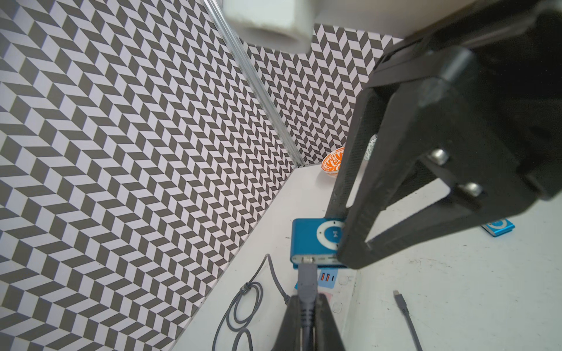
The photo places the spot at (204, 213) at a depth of 52.8 centimetres.
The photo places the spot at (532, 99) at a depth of 6.1 centimetres.
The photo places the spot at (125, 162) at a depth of 40.9 centimetres.
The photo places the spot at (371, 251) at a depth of 10.2 centimetres.
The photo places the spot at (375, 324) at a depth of 29.0 centimetres.
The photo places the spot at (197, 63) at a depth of 52.1 centimetres.
